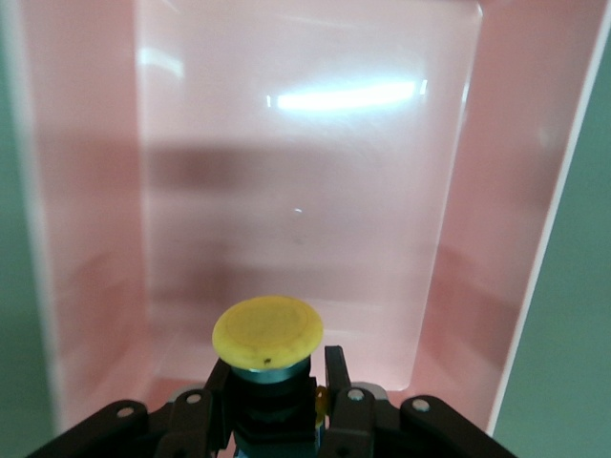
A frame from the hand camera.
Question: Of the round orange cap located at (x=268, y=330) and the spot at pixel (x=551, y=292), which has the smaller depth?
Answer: round orange cap located at (x=268, y=330)

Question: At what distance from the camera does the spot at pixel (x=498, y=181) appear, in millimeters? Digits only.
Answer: 200

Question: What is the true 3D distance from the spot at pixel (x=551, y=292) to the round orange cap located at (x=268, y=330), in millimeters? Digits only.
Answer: 263

